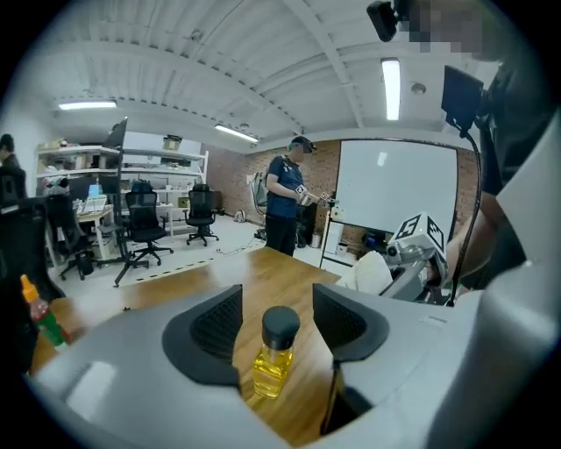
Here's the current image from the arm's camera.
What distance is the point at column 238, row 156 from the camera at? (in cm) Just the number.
481
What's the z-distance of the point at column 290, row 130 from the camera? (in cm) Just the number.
331
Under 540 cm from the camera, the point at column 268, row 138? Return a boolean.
True
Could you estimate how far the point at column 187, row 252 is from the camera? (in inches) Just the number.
75
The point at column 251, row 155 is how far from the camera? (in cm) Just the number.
444
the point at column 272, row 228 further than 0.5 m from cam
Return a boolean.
True
